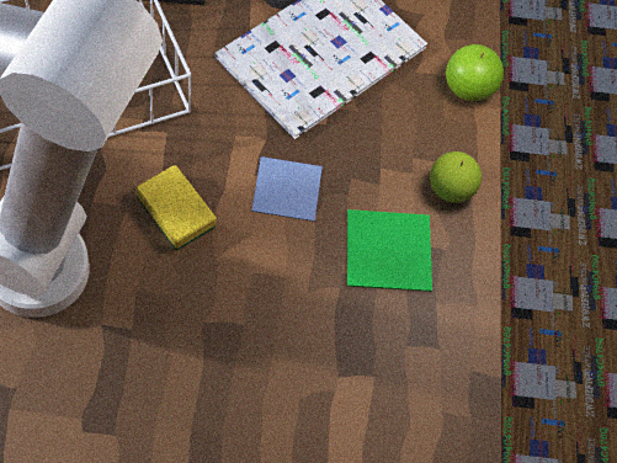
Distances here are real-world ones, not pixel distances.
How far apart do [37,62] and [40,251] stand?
407 mm

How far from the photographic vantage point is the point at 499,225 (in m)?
1.43

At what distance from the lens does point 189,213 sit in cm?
135.5

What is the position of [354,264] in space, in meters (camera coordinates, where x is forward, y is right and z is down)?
(1.373, 0.057, 0.041)

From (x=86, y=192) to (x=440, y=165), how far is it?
0.45 metres

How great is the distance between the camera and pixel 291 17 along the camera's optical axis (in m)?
1.53

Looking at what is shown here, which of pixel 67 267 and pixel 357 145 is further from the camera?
pixel 357 145

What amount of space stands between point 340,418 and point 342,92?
17.86 inches

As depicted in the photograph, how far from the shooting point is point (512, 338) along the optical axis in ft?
7.79

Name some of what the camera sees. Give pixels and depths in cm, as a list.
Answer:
- tile [287, 189]: 141.3 cm

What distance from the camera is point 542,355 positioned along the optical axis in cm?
236.3

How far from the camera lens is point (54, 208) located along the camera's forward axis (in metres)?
1.07

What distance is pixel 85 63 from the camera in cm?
82.9

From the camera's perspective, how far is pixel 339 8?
1.55 m

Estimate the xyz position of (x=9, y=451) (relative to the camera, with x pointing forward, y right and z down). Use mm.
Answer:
(1224, -339, 249)

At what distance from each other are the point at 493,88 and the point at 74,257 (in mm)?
599
